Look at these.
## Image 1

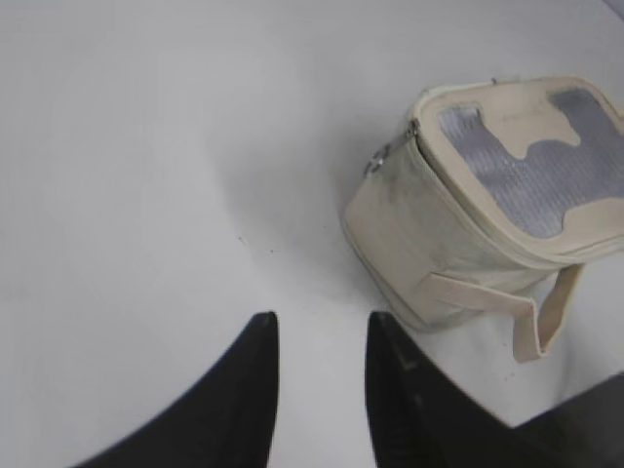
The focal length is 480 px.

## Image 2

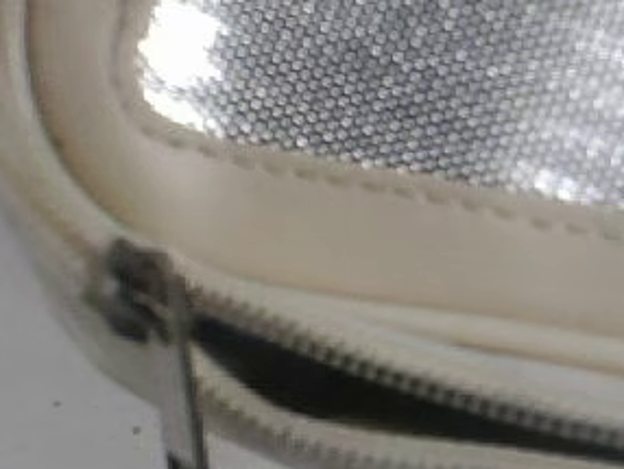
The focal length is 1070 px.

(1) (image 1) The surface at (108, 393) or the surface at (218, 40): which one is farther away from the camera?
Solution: The surface at (218, 40).
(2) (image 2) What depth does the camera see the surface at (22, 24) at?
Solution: 0.106 m.
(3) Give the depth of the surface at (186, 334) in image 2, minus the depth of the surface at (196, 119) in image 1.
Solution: -0.347 m.
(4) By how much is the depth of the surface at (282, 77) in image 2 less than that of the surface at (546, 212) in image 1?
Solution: 0.196 m.
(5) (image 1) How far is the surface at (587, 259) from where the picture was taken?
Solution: 0.297 m.
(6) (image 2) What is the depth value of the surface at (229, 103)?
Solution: 0.109 m.
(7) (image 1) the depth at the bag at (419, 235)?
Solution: 0.323 m.
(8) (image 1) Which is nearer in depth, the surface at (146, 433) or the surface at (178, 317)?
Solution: The surface at (146, 433).
